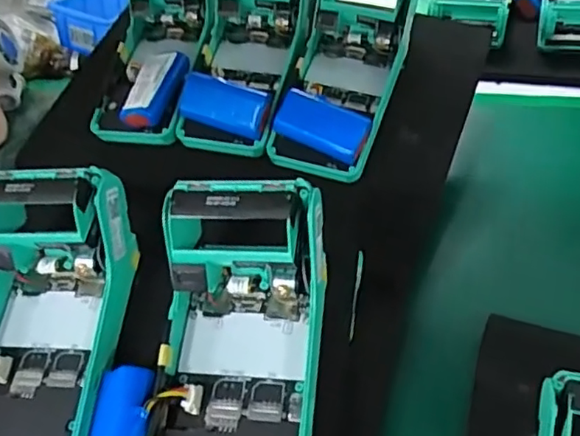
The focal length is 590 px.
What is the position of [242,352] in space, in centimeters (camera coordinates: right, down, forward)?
(-2.4, 6.8, 30.2)

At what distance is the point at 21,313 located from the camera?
0.334 metres

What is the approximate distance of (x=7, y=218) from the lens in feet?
1.050

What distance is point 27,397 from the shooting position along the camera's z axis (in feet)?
1.004

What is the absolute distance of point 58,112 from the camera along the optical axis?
1.626 ft

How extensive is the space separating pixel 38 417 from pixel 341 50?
1.130ft

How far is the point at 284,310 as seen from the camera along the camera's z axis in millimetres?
313

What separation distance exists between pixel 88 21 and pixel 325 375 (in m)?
0.554

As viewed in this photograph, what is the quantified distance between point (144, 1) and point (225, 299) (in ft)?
1.020

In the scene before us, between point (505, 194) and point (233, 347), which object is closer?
point (233, 347)

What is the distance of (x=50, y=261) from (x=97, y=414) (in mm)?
88

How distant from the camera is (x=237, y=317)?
30.9 cm

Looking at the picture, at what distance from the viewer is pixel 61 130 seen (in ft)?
1.616

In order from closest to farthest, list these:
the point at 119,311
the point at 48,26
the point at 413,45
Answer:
the point at 119,311 < the point at 413,45 < the point at 48,26

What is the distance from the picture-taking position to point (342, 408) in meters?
0.307

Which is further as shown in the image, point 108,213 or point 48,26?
point 48,26

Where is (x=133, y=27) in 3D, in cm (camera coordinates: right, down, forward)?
(-13.7, -16.6, 50.8)

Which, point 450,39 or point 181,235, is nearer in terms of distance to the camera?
point 181,235

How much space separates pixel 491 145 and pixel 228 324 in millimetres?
766

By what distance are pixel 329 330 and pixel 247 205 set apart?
0.274ft

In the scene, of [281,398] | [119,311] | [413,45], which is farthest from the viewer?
[413,45]

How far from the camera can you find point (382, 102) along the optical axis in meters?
0.446

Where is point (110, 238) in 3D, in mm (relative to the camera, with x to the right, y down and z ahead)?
(-95, 11, 312)
